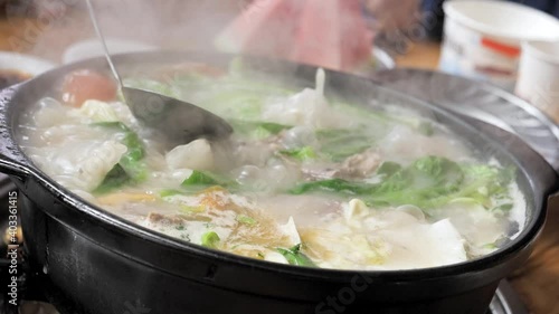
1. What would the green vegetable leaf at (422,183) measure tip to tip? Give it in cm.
12.6
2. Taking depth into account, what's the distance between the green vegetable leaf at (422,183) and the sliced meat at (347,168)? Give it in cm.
4.4
